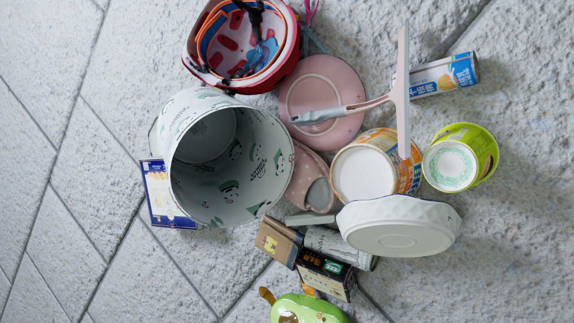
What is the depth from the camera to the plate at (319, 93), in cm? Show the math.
Edge pixels: (322, 54), (322, 151)
Actual size parallel to the image plane ≈ 19.1 cm
Size in pixels = 151 - 54 = 97 px
Focal length ≈ 410 px
Distance = focal length · actual size / size in pixels = 410 · 19.1 / 97 = 80.7 cm
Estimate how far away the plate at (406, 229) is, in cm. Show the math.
Edge pixels: (336, 222), (461, 222)
Actual size parallel to the image plane ≈ 21.2 cm
Size in pixels = 461 - 336 = 125 px
Distance = focal length · actual size / size in pixels = 410 · 21.2 / 125 = 69.5 cm
